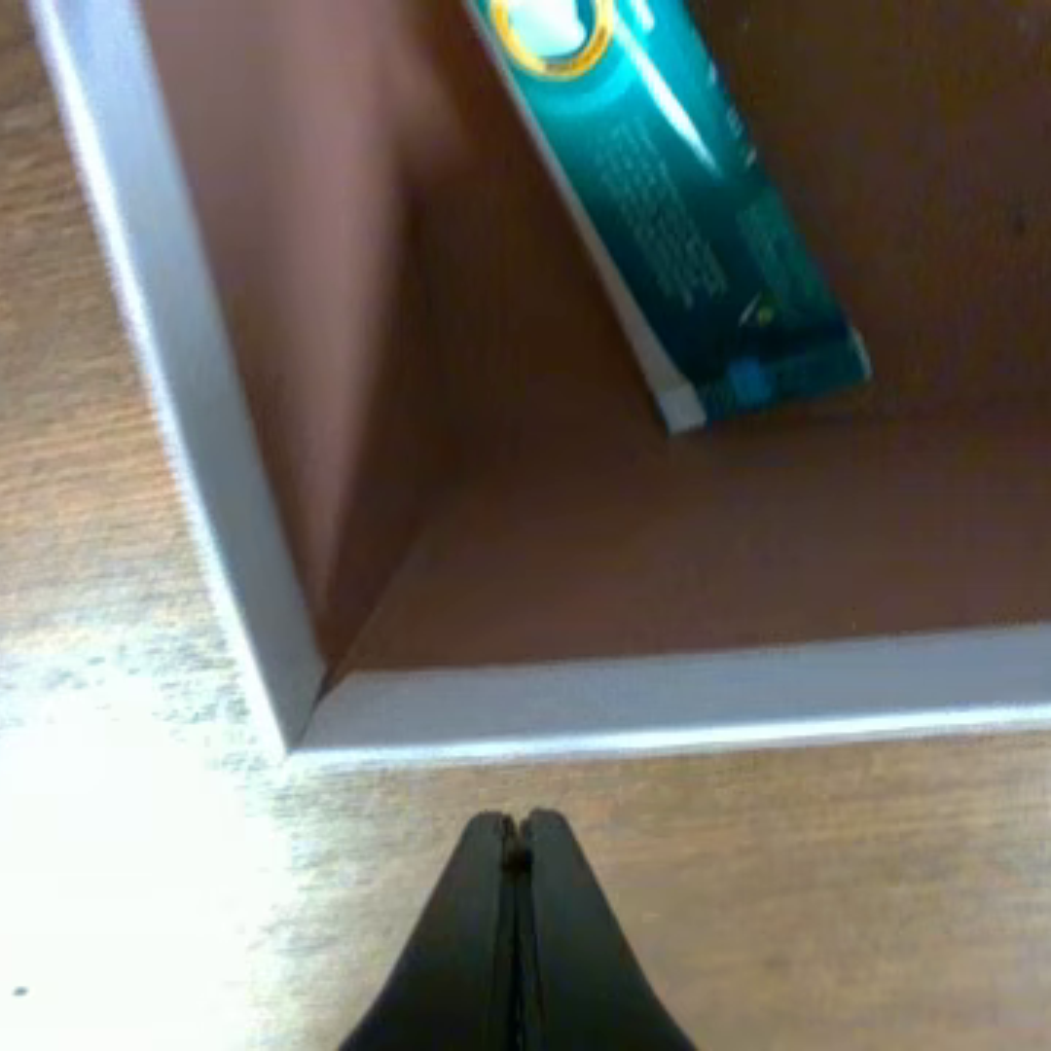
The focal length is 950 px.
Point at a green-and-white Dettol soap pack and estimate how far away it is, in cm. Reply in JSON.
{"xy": [742, 337], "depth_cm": 14.6}
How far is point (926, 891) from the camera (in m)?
0.189
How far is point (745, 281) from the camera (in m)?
0.139
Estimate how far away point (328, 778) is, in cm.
19.9
